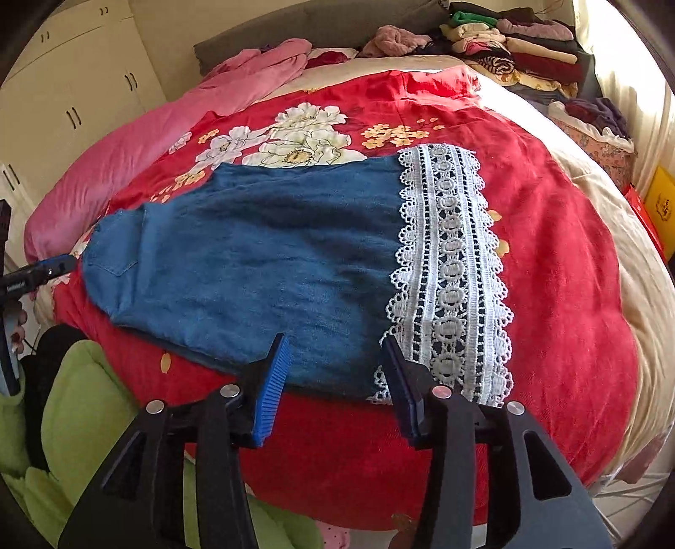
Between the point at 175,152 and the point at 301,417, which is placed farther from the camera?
the point at 175,152

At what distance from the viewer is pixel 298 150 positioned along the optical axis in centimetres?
32.1

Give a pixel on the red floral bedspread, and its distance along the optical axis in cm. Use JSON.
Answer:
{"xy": [557, 270], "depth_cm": 12.5}

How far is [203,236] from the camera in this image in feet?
0.76

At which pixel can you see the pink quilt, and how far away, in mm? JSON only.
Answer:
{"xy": [139, 144], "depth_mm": 510}

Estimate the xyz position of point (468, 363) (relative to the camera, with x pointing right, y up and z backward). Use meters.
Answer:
(0.068, -0.043, -0.114)

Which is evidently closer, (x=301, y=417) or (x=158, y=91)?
(x=301, y=417)

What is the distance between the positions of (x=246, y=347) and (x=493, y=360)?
0.14 m

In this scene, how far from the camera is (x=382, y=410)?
0.12 m

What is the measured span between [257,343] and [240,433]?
0.10 meters

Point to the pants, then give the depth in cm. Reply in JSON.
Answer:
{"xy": [253, 270], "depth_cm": 19.2}

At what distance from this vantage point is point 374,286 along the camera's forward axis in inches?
6.18

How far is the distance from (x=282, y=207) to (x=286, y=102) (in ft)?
1.35

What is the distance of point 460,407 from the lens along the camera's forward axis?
0.218 ft

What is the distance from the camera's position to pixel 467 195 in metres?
0.17

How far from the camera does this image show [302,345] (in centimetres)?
14.9

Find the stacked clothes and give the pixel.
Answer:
(511, 47)

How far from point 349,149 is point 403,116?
5.70 inches

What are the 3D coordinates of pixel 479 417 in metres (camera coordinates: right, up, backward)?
(0.047, -0.045, -0.065)

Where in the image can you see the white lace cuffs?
(452, 275)

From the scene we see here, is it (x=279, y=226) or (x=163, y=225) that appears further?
(x=163, y=225)

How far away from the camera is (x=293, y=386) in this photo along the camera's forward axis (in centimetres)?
14.3
